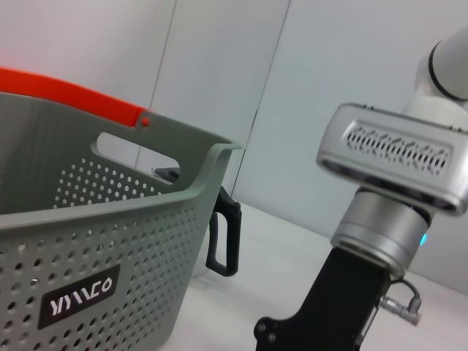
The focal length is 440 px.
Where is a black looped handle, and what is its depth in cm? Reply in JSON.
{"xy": [227, 206], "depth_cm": 51.8}
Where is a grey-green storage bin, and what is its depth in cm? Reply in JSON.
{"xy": [101, 239], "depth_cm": 25.0}
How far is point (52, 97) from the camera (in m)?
0.473
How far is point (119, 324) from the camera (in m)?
0.300
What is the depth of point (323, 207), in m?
0.915
